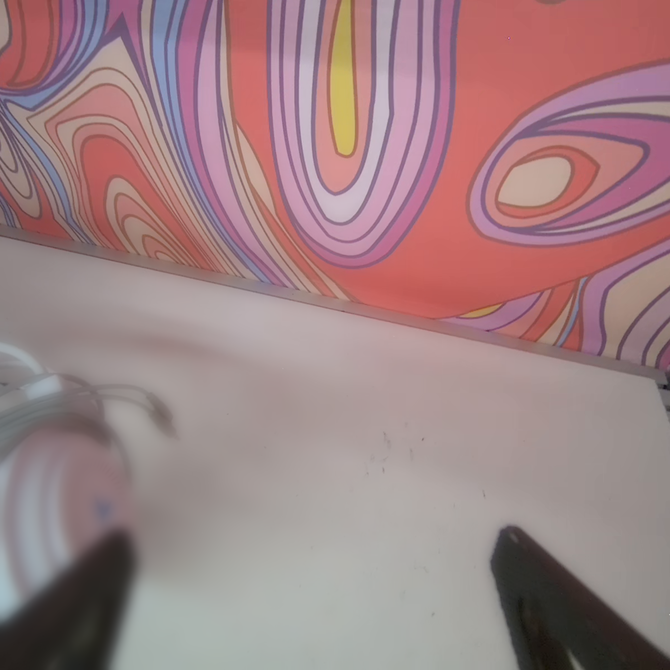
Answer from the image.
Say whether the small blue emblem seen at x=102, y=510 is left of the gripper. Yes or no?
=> yes
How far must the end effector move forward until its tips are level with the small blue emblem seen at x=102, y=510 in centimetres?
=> 7.5 cm
